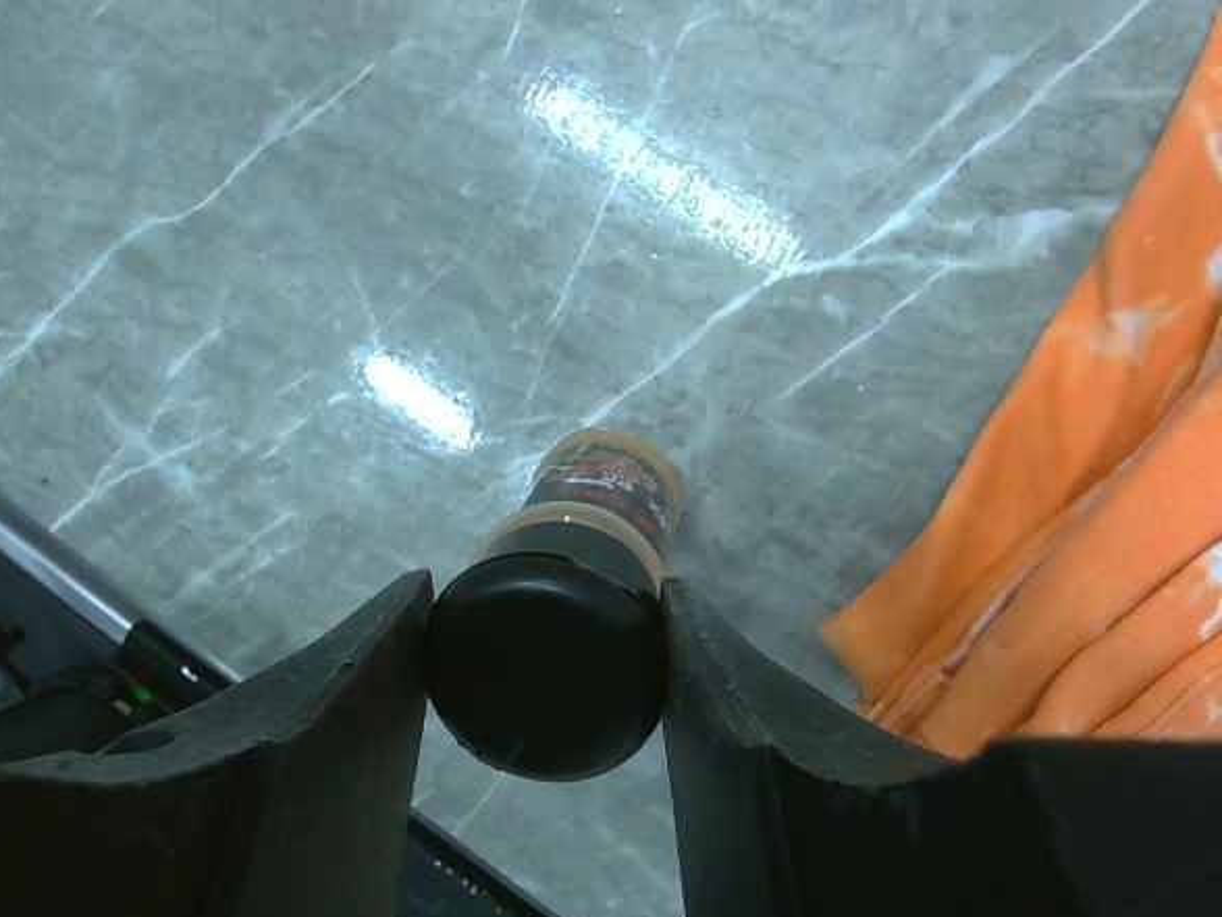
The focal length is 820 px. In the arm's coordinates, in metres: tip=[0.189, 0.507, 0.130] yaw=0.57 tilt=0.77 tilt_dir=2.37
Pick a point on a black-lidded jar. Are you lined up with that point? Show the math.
Black-lidded jar: pixel (545, 639)
Spot straight below the gripper: (543, 596)
Offset right in the image ~ 0.006 m
Offset up in the image ~ -0.002 m
Image right, in the arm's axes = (cos(yaw), sin(yaw)) = (cos(0.57), sin(0.57)) = (0.842, 0.540)
Image up, in the arm's axes = (-sin(yaw), cos(yaw)) = (-0.540, 0.842)
Move = offset right * image right + offset up * image up = 0.006 * (0.842, 0.540) + (-0.002) * (-0.540, 0.842) = (0.006, 0.002) m
Target = tip + move = (0.189, 0.507) + (0.006, 0.002) = (0.195, 0.509) m
Distance to move = sqrt(0.006**2 + 0.002**2) = 0.006 m
Lined up (within 0.02 m)? 0.006 < 0.02, so yes
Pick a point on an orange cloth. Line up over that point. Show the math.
Orange cloth: pixel (1052, 608)
Spot straight below the gripper: (543, 596)
Offset right in the image ~ 0.108 m
Offset up in the image ~ -0.016 m
Image right, in the arm's axes = (cos(yaw), sin(yaw)) = (cos(0.57), sin(0.57)) = (0.842, 0.540)
Image up, in the arm's axes = (-sin(yaw), cos(yaw)) = (-0.540, 0.842)
Move = offset right * image right + offset up * image up = 0.108 * (0.842, 0.540) + (-0.016) * (-0.540, 0.842) = (0.100, 0.045) m
Target = tip + move = (0.189, 0.507) + (0.100, 0.045) = (0.289, 0.552) m
Distance to move = sqrt(0.100**2 + 0.045**2) = 0.110 m
Lined up before the move (within 0.02 m)? 0.110 >= 0.02, so no
